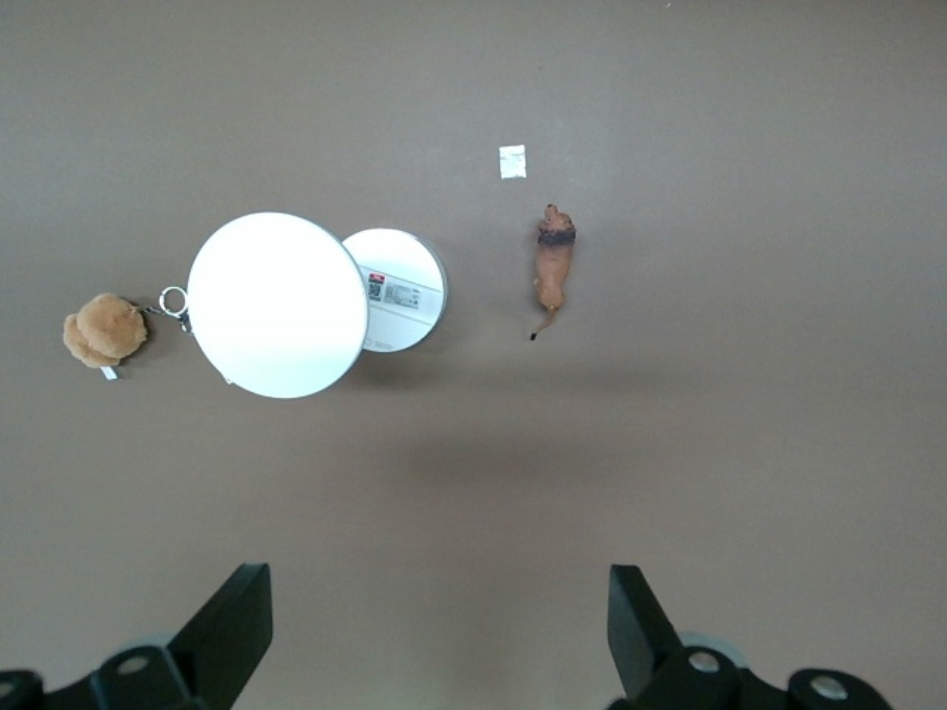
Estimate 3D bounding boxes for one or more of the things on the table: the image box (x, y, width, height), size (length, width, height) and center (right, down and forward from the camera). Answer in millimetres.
1. brown toy animal: [531, 204, 45, 136]; [117, 32, 69]; [72, -75, 528] mm
2. brown toy animal: [64, 294, 82, 74]; [72, 63, 39]; [-368, -24, 580] mm

